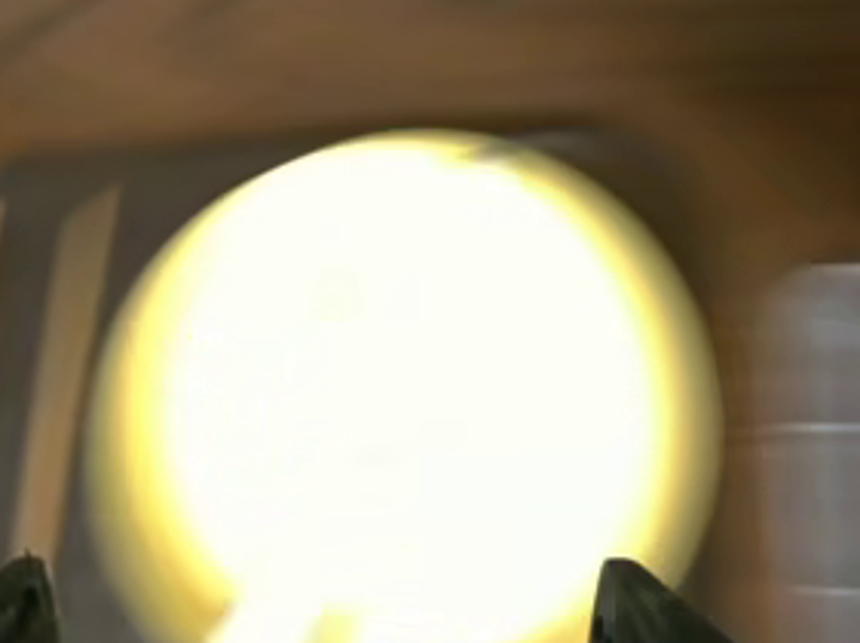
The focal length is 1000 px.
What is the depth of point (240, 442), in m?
0.34
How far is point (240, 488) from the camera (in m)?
0.34
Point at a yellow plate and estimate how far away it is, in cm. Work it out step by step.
Location: (405, 402)
Edges: (97, 522), (704, 353)
Apparent size = √((704 - 97)² + (522 - 353)²) = 630 px
True size ≈ 21.1 cm
Distance from the camera = focal length · true size / apparent size = 1000 · 21.1 / 630 = 33.5 cm
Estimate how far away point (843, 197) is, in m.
0.30
